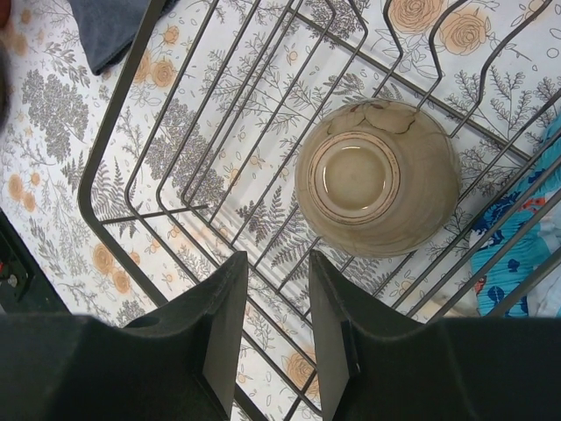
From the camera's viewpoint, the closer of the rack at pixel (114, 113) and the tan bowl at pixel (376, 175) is the tan bowl.
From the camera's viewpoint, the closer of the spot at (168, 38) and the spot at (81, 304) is the spot at (168, 38).
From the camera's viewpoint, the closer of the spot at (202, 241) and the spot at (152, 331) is the spot at (152, 331).
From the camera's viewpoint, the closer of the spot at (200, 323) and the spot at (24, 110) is the spot at (200, 323).
